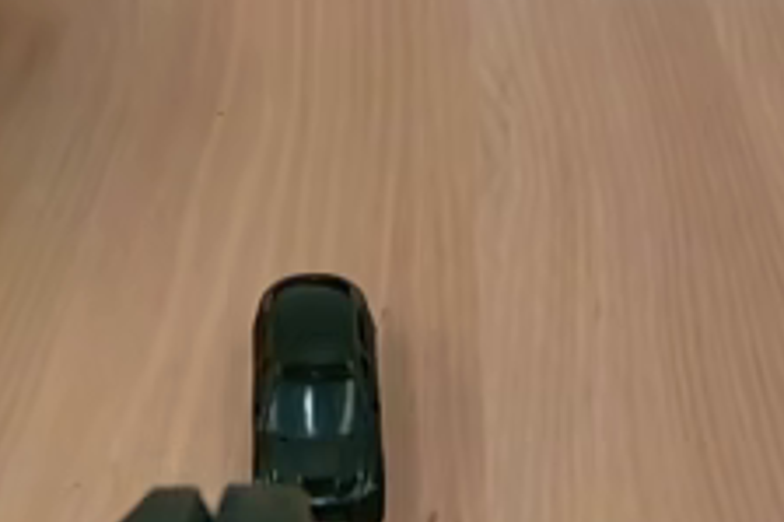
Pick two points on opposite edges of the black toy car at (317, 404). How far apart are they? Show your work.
True span ≈ 2.6 cm
Opposite edges: (253, 404), (379, 404)
Span in the image = 379 - 253 = 126 px
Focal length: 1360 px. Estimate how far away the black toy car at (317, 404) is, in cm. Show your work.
Distance from the camera = focal length * true span / span in the image = 1360 * 2.6 / 126 = 28.1 cm
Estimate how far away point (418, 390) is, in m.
0.32
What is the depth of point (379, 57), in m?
0.44
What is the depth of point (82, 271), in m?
0.35
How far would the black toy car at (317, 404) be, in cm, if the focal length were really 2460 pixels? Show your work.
Distance from the camera = focal length * true span / span in the image = 2460 * 2.6 / 126 = 50.8 cm
